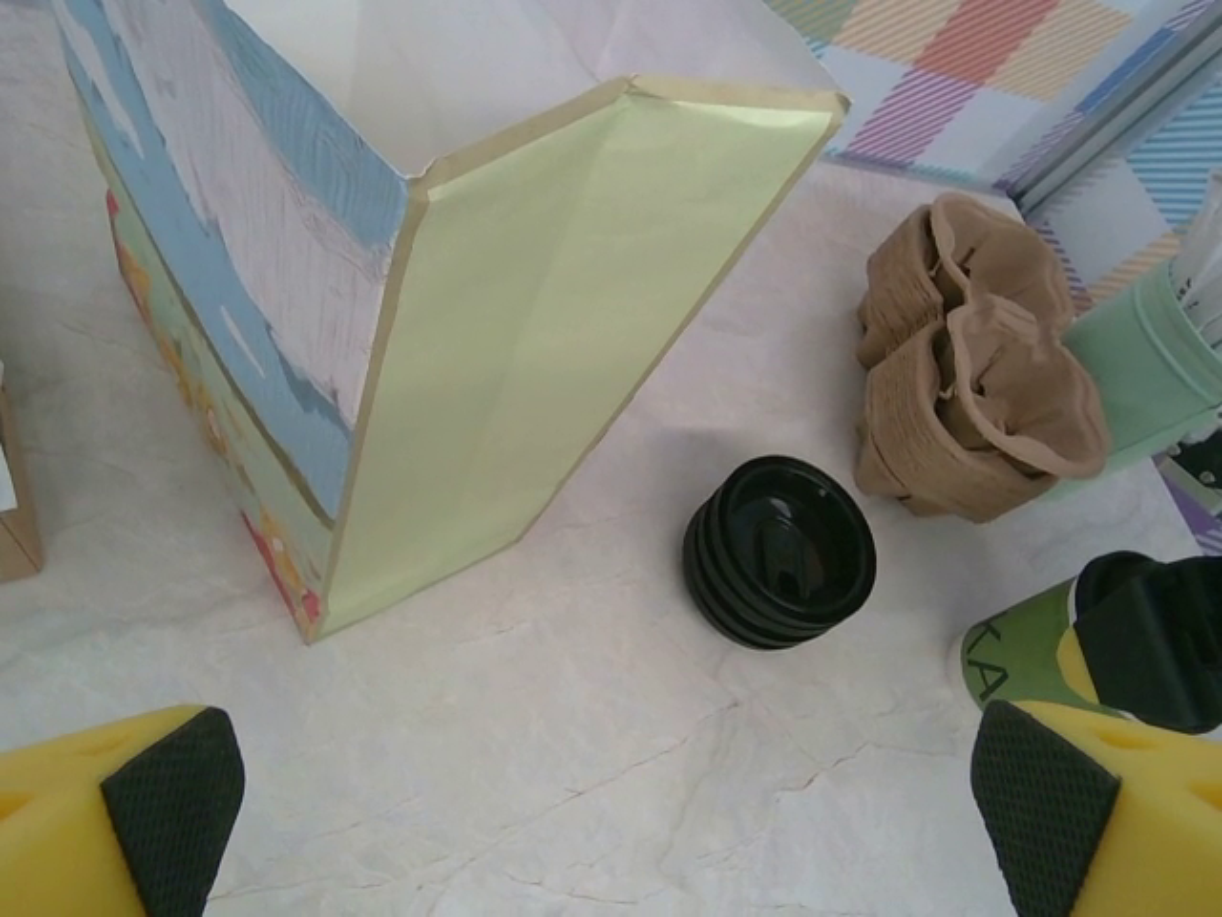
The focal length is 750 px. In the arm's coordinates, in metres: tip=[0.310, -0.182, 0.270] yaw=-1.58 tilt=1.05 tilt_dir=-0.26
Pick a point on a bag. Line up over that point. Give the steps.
Bag: pixel (417, 230)
Spot straight below the gripper: (346, 857)
Gap right in the image ≈ -0.034 m (measured in the arm's xy plane; from this camera angle, the point appears right of the landing spot)
Gap up in the image ≈ 0.070 m
Image right, in the arm's axes = (cos(yaw), sin(yaw)) = (cos(-1.58), sin(-1.58)) = (-0.009, -1.000)
Image up, in the arm's axes = (-sin(yaw), cos(yaw)) = (1.000, -0.009)
Move = gap right * image right + gap up * image up = -0.034 * (-0.009, -1.000) + 0.070 * (1.000, -0.009) = (0.070, 0.033) m
New position = tip + move = (0.310, -0.182) + (0.070, 0.033) = (0.380, -0.149) m
Distance to move = sqrt(0.070^2 + 0.033^2) = 0.077 m
Lined up before the move (within 0.02 m)? 0.077 >= 0.02, so no
